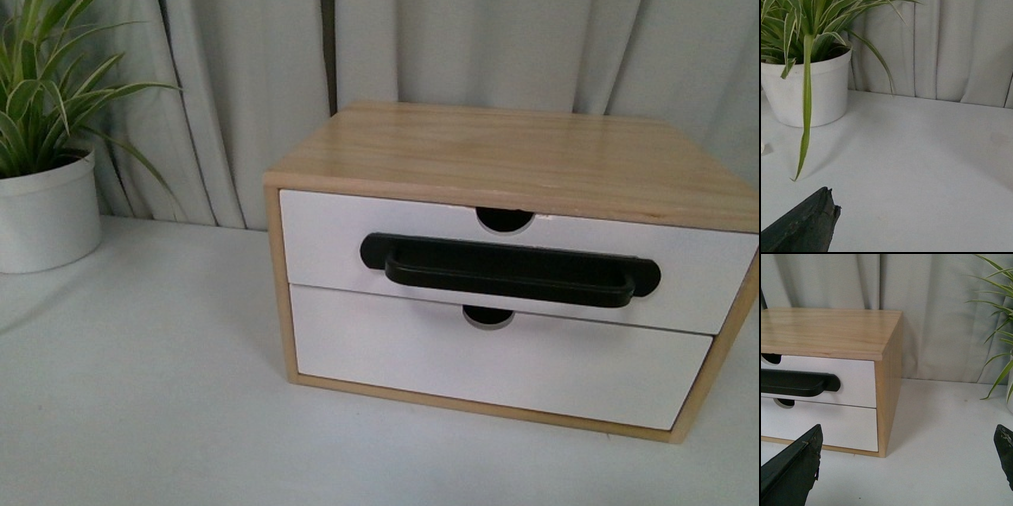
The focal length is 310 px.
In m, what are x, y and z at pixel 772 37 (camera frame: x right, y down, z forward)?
(-0.177, -0.138, 0.517)

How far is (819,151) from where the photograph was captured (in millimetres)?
547

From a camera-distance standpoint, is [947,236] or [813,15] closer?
[947,236]

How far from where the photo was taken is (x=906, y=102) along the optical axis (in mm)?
702

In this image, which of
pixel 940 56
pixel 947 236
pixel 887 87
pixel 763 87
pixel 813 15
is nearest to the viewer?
pixel 947 236

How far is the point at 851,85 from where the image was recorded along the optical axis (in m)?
0.763

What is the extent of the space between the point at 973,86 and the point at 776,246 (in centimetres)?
63.1

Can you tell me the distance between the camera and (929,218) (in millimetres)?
409

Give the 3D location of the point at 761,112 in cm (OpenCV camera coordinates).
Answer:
(-25.1, -2.6, 66.4)

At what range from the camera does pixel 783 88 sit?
0.555 metres

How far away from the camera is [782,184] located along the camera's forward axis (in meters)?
0.478

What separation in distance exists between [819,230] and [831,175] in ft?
1.335

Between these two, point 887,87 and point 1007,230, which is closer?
point 1007,230

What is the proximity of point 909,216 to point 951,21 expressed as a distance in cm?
38.8

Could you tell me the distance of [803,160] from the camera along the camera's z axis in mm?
477

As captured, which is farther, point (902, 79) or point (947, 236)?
point (902, 79)

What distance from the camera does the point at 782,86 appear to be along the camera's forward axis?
553mm

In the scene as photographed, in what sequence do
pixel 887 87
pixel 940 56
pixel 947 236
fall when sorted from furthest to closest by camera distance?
pixel 887 87, pixel 940 56, pixel 947 236

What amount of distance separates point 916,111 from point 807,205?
0.583 m

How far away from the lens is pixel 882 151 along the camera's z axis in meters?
0.544

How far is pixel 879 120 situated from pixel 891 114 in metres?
0.032

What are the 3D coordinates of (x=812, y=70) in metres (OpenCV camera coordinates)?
(-0.120, -0.091, 0.529)

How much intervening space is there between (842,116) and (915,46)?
20.9 centimetres
